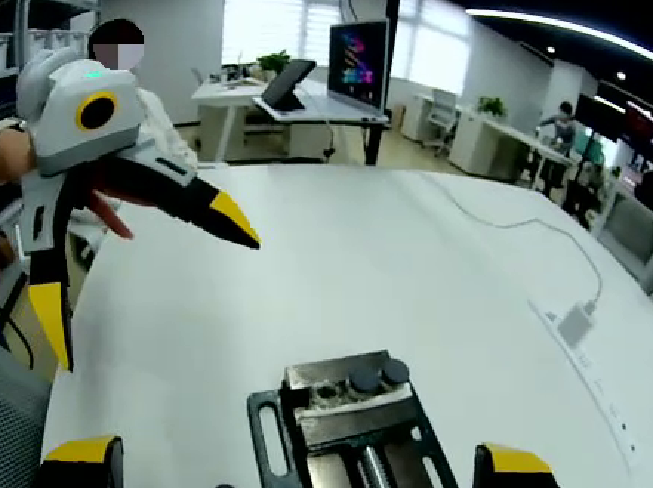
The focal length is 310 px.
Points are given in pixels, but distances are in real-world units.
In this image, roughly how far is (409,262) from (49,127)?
1.306 ft

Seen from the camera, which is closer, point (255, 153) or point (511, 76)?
point (255, 153)

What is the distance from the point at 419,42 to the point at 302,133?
8.497 feet

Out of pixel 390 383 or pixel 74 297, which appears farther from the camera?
pixel 74 297

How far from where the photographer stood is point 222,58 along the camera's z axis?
3.48m

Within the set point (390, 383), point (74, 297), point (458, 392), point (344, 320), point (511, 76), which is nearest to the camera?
point (390, 383)

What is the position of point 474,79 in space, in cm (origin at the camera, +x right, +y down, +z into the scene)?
(233.1, -264.4, 402.7)

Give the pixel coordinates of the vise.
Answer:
(357, 459)

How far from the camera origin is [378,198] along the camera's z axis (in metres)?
0.56

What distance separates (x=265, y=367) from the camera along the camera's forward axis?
0.24m

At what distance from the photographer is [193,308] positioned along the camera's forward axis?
0.932ft

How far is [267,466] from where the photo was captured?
0.550 feet

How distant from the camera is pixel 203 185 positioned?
0.698 ft

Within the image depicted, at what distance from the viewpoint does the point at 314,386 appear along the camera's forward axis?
18.3cm

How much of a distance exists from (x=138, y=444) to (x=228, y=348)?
11.6 cm

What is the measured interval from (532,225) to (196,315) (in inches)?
28.04

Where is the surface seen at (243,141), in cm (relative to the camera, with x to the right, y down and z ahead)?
(-87.6, -116.2, 326.3)

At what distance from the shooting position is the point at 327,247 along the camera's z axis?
40.2cm
